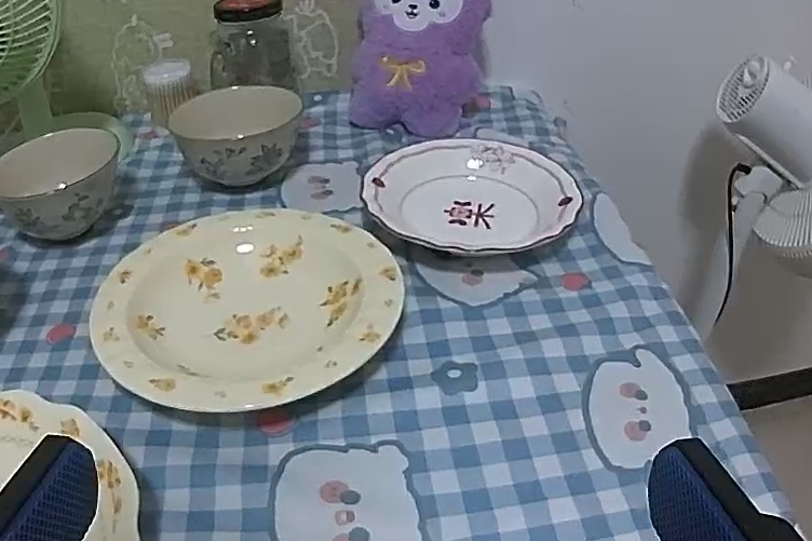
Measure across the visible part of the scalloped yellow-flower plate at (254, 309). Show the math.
True span ≈ 20.4 cm
Edge pixels: (90, 333), (403, 287)
Apparent span = √((403 - 90)² + (333 - 287)²) = 316 px
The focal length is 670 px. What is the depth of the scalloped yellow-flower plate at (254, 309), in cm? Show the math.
Distance from the camera = focal length × true span / apparent span = 670 × 20.4 / 316 = 43.3 cm
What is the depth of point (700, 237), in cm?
95.1
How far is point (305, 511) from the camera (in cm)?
32.7
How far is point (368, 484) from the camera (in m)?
0.342
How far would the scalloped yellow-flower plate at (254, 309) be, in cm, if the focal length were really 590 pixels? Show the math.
Distance from the camera = focal length × true span / apparent span = 590 × 20.4 / 316 = 38.1 cm
